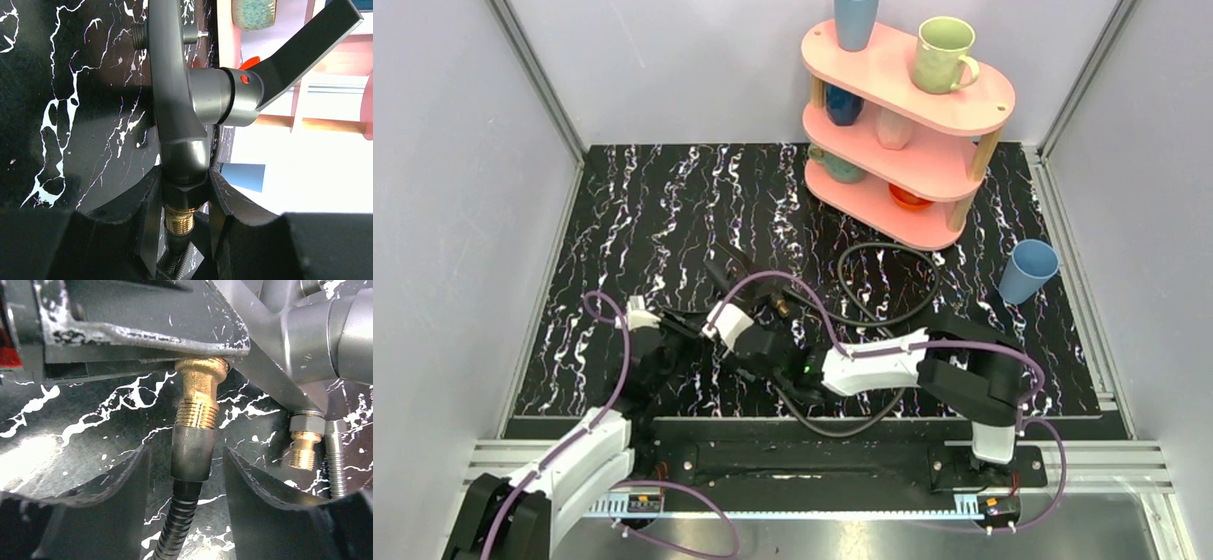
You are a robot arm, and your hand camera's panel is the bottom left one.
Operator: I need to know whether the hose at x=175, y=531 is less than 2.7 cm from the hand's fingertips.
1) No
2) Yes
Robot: 1
